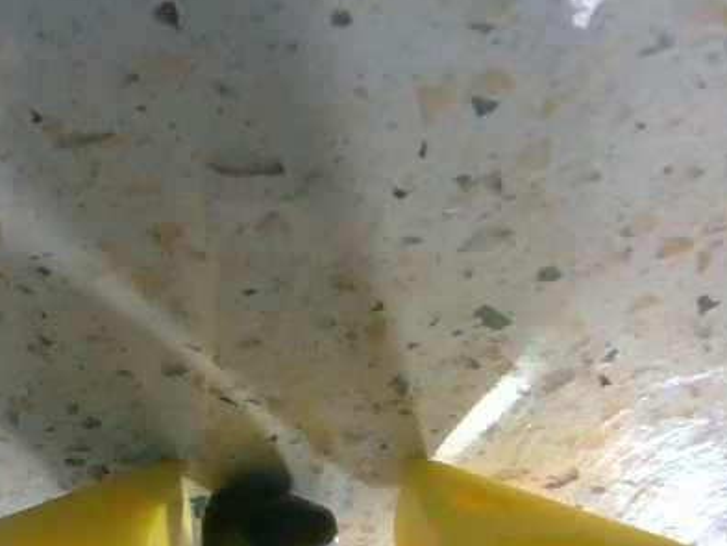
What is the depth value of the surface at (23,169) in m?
0.059 m
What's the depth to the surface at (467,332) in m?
0.076 m
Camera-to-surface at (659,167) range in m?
0.064 m
